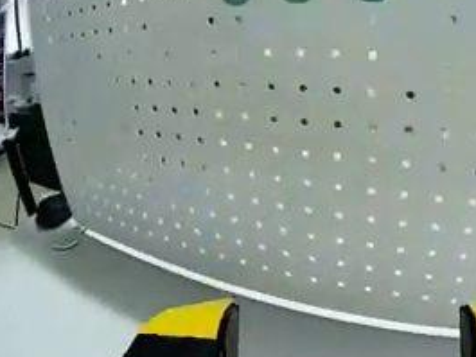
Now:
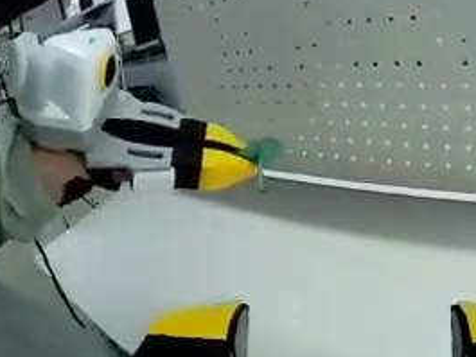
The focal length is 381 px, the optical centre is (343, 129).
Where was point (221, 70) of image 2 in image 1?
[91, 120]
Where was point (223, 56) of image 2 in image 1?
[92, 102]
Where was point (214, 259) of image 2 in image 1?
out of view
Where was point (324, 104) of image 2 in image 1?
[207, 186]
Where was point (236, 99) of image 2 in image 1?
[106, 159]
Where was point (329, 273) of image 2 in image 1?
out of view
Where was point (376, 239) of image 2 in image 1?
out of view
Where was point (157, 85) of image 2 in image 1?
hidden
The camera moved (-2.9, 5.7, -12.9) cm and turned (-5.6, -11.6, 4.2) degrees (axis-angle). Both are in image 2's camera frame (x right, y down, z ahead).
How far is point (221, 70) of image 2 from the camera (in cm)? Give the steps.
Same point in image 1: (91, 120)
Lens distortion: too large to triangulate
Depth ~ 54.3 cm
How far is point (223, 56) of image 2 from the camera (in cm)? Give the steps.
Same point in image 1: (92, 102)
Lens distortion: too large to triangulate
Depth ~ 52.7 cm
